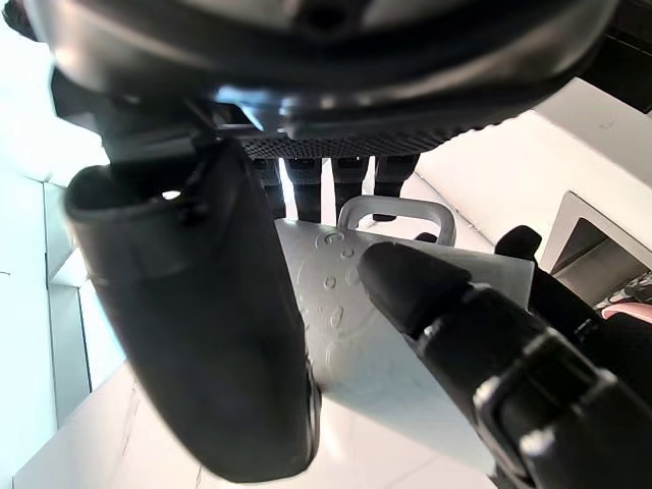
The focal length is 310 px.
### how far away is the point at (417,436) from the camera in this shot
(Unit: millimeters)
roughly 81 millimeters

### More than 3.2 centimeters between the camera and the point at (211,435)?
yes

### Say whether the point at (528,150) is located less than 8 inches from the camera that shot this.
no

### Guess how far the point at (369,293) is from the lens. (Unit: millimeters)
roughly 75 millimeters

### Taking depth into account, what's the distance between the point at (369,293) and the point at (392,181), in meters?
roughly 0.074 meters

